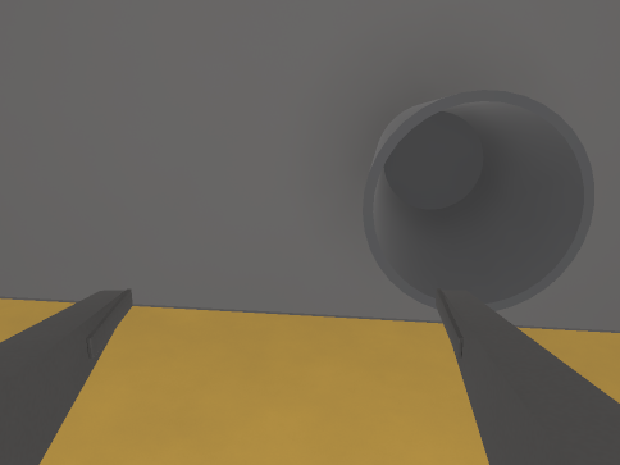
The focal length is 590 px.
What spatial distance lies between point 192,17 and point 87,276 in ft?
0.39

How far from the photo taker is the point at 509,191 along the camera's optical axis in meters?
0.21

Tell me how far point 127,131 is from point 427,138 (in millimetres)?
120

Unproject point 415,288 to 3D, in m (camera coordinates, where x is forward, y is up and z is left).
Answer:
(0.175, -0.017, -0.031)

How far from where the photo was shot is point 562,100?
231 mm

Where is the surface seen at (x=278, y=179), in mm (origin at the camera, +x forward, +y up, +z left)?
(244, 22, 13)

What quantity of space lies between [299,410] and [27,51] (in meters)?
0.22

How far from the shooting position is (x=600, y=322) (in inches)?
10.22

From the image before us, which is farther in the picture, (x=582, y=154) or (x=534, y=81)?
(x=534, y=81)

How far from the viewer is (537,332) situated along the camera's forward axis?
433mm

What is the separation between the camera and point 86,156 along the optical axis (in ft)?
0.80

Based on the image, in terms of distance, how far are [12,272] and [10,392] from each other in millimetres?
196

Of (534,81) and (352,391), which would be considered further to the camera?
(352,391)

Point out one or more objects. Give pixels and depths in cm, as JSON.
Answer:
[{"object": "cup", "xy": [478, 197], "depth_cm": 23.1}]

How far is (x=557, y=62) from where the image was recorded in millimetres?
227

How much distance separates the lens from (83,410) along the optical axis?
0.32 m

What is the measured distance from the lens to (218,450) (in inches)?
11.48
